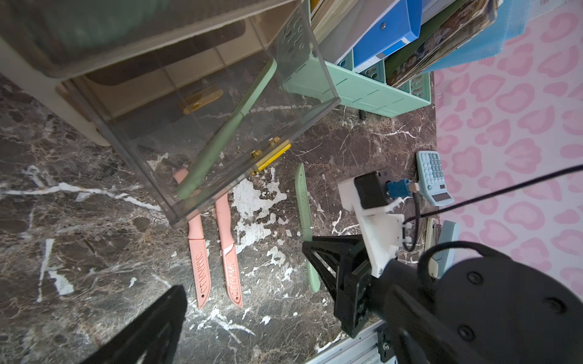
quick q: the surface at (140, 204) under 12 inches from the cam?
Yes.
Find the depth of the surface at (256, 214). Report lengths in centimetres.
31.2 centimetres.
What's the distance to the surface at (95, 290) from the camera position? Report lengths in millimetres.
215 millimetres.
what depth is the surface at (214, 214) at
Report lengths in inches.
11.0 inches.
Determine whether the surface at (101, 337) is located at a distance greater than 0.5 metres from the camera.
No.
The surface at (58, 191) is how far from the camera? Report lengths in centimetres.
20.3 centimetres.
